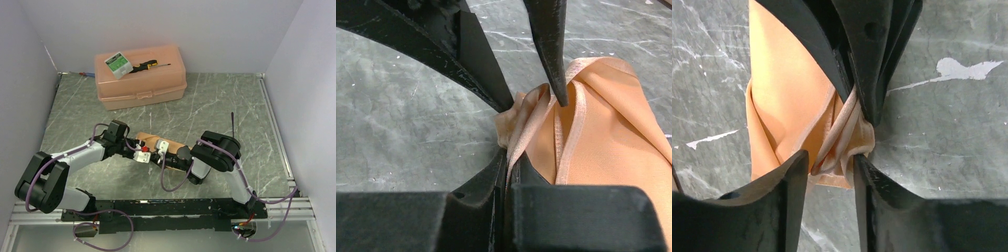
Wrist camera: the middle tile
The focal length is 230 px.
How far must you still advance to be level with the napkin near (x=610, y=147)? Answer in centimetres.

0.9 cm

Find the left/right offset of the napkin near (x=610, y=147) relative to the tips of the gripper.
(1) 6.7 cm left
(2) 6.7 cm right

(2)

